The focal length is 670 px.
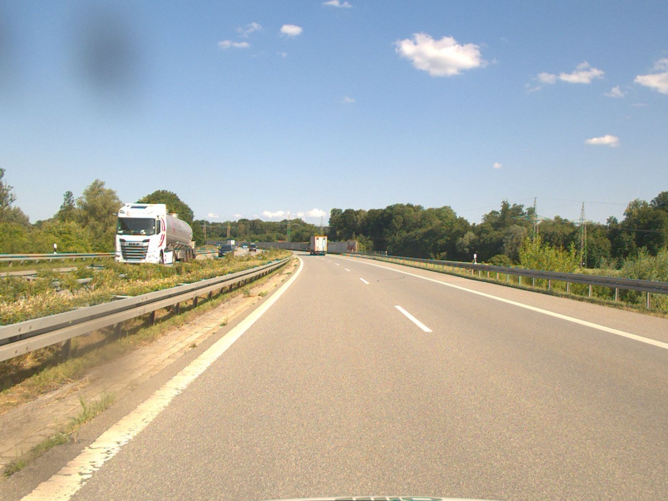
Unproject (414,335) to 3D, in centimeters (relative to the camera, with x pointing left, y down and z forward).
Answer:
(-144, 144, 1202)

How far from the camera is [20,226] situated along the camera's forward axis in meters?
45.5

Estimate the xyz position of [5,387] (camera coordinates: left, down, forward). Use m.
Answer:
(3.25, 1.30, 6.78)

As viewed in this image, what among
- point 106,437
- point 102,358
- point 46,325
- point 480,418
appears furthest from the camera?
point 102,358

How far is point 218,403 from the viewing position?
6.72 m

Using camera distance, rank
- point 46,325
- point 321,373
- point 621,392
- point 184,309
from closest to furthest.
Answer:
1. point 46,325
2. point 621,392
3. point 321,373
4. point 184,309

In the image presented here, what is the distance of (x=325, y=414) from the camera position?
619 cm

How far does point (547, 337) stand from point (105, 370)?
7.27m

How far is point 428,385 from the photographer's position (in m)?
7.50

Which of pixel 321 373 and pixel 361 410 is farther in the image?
pixel 321 373

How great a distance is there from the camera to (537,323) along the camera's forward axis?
1398 cm

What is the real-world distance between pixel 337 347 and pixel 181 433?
4944mm

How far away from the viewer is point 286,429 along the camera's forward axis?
5792 millimetres

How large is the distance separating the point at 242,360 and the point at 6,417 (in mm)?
3512

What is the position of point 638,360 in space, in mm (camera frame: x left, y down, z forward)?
(-4270, 1462, 9338)

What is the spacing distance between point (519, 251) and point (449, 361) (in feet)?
108

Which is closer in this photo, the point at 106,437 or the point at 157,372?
the point at 106,437

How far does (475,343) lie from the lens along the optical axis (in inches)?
429

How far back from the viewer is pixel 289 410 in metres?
6.37

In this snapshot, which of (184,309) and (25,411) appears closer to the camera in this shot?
(25,411)

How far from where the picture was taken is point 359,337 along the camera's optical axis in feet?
38.1

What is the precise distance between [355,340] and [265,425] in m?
5.47

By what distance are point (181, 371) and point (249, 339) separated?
3000mm
